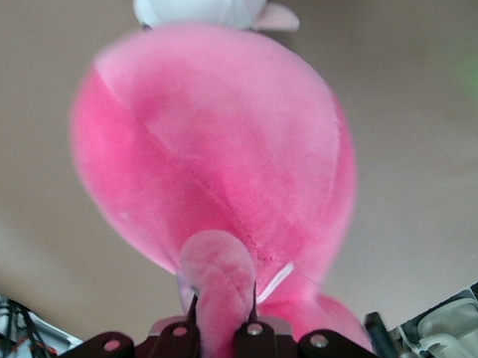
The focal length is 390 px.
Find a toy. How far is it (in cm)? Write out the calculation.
Position in the image: (213, 152)
Edge pixels: (119, 233), (353, 157)
Apparent size = √((353 − 119)² + (233 − 157)²) = 246 px
Physical size ≈ 11.2 cm
Distance from the camera = focal length × physical size ÷ apparent size = 390 × 11.2 ÷ 246 = 17.8 cm
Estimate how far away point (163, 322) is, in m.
0.127
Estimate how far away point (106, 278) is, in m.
0.661
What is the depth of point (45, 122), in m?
0.466
